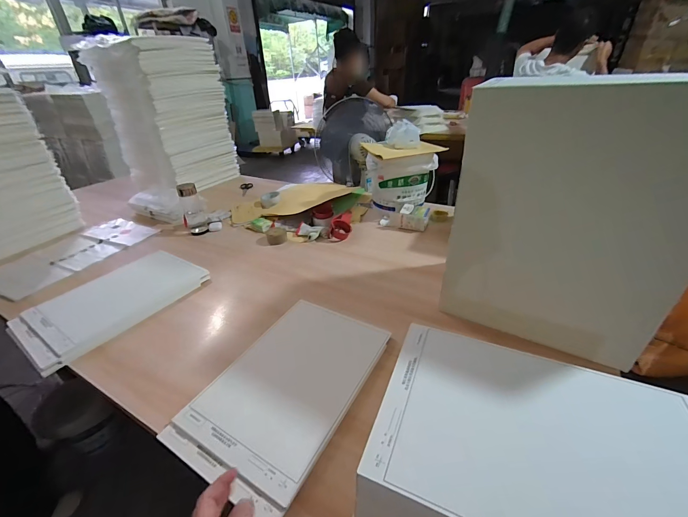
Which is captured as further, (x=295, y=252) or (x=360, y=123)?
(x=360, y=123)

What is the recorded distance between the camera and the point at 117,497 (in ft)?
3.905

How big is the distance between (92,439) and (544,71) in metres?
3.236

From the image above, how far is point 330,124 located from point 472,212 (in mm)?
2336

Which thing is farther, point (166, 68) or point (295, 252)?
point (166, 68)

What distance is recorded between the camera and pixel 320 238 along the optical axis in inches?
43.80

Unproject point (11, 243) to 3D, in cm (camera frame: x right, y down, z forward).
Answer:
(-119.6, -5.3, 110.4)

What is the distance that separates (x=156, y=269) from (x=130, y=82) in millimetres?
901

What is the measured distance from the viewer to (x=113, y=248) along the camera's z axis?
3.675ft

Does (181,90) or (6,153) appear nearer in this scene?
(6,153)

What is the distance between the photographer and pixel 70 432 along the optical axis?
112.9cm

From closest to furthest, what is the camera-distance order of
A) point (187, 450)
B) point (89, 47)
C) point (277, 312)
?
point (187, 450) → point (277, 312) → point (89, 47)

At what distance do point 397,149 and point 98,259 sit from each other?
1.137 m

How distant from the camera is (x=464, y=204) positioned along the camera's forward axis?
1.934ft

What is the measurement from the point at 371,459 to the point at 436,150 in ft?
3.489

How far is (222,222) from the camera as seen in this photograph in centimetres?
124.4

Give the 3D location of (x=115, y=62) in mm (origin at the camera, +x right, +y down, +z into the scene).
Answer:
(-940, -803, 1259)

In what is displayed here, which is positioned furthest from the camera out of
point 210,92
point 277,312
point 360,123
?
point 360,123

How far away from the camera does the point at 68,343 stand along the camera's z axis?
70.9cm

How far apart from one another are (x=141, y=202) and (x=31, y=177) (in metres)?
0.343

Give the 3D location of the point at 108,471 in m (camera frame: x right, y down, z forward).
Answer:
(-0.931, 0.841, 1.213)

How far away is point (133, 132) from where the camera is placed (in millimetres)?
1419

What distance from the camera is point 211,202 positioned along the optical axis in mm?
1476
